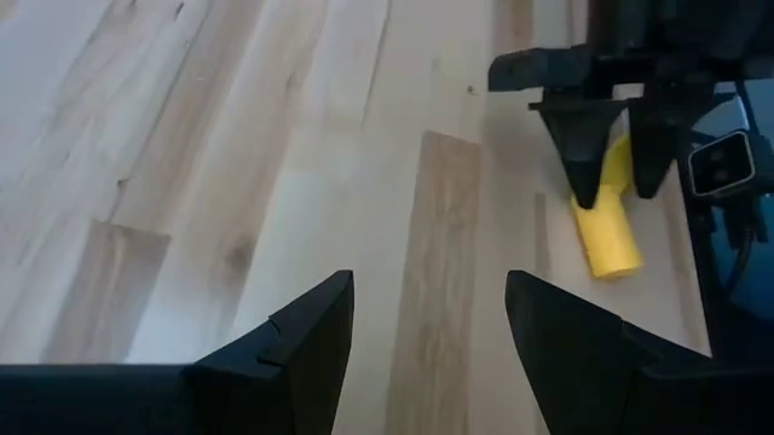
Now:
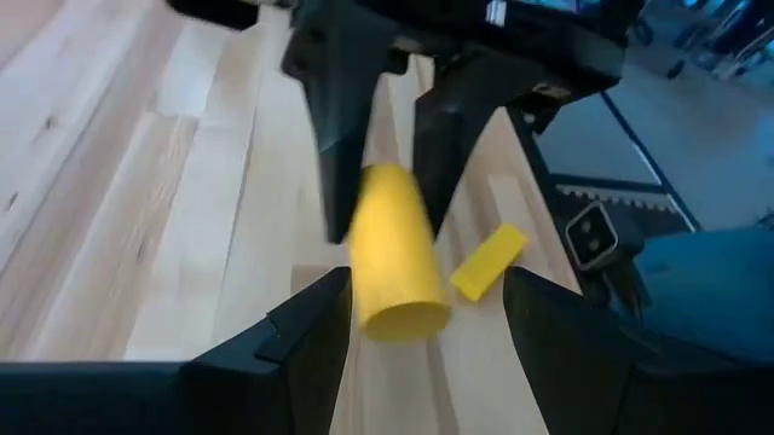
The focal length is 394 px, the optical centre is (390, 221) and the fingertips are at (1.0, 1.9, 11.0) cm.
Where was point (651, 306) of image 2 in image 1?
[764, 243]
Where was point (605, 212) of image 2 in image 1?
[747, 141]
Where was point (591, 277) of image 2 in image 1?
[702, 208]
